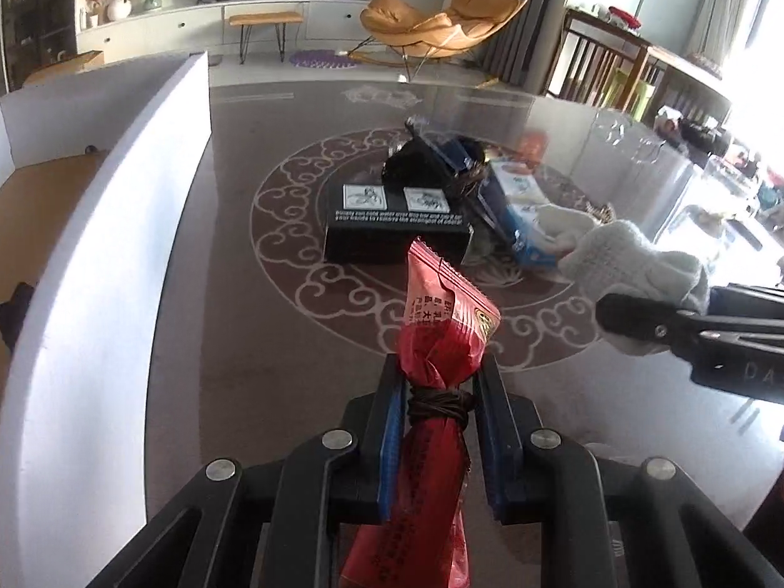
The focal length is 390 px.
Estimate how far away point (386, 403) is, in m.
0.099
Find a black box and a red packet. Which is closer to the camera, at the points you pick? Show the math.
Black box: at (374, 222), depth: about 26.9 cm
Red packet: at (405, 578), depth: about 7.5 cm
Compare the depths: 7.5 < 26.9
Closer to the camera: red packet
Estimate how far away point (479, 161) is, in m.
0.312
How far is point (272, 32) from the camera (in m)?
2.235
